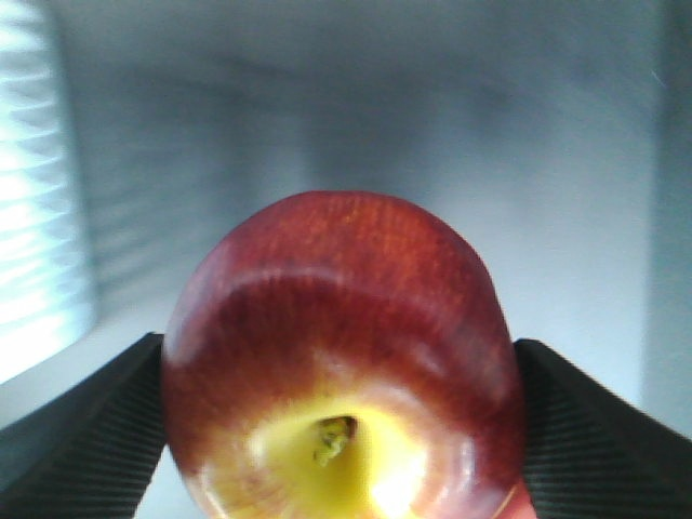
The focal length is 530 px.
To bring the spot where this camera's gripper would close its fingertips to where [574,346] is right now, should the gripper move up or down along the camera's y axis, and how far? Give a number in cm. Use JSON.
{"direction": "down", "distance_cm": 3.2}

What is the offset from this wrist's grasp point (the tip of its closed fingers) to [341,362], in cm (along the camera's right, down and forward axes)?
(-0.1, -0.9, -2.7)

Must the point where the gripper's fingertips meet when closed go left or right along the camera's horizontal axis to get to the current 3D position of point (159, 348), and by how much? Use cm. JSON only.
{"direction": "left", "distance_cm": 3.8}

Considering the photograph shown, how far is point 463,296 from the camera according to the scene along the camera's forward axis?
0.330 ft

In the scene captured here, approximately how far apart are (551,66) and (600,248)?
0.340 ft

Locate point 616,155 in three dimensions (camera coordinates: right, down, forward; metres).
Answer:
(0.147, -0.046, 0.293)

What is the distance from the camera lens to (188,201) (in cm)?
34.9

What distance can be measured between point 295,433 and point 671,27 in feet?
0.96

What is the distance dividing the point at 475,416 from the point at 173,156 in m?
0.29

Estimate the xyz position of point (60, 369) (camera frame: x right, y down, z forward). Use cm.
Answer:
(-20.3, 9.2, 38.2)

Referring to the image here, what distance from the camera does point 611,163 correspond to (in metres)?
0.29

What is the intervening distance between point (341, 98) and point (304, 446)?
0.822ft

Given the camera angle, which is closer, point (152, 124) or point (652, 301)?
point (652, 301)

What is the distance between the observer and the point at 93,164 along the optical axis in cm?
34.3

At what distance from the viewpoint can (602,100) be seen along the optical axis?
11.47 inches

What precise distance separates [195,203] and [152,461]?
0.845 feet

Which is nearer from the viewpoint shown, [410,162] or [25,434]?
[25,434]

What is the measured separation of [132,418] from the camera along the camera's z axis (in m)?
0.10

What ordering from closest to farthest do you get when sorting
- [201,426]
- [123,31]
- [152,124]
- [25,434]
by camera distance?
[25,434] < [201,426] < [123,31] < [152,124]

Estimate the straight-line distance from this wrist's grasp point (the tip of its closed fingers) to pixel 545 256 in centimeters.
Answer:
21.8

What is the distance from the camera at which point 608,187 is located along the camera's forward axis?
29.6 cm

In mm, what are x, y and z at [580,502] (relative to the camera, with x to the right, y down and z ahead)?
(40, 44, 91)

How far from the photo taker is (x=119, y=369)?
9.7 cm

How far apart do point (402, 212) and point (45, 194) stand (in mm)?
267

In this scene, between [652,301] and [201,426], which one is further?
[652,301]

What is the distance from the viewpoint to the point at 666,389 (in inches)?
11.92

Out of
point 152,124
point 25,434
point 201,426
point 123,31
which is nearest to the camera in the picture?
point 25,434
